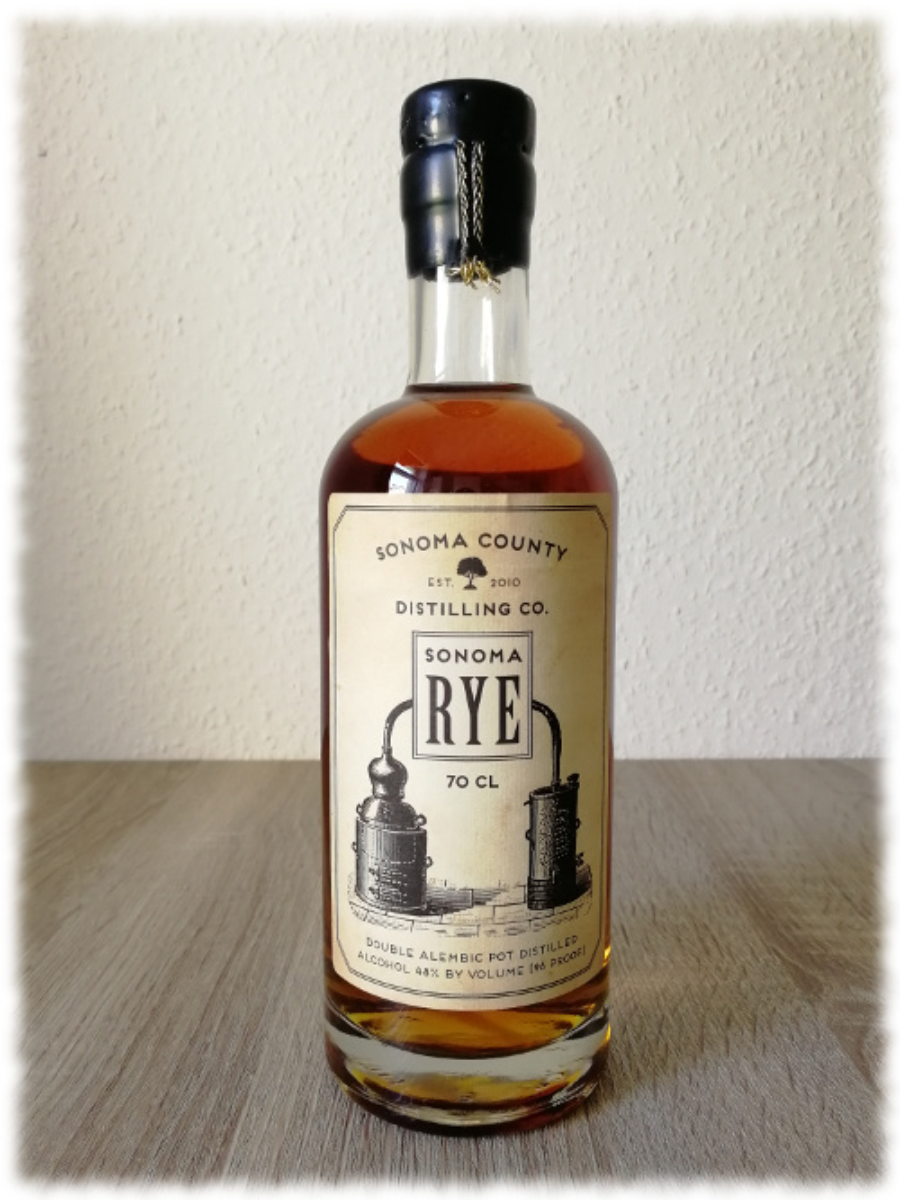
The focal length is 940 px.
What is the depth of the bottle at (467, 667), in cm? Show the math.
Edges: (467, 78), (467, 1131)
True size: about 29.4 cm
Size in pixels = 1131 - 78 = 1053 px
Distance = focal length * true size / size in pixels = 940 * 29.4 / 1053 = 26.2 cm
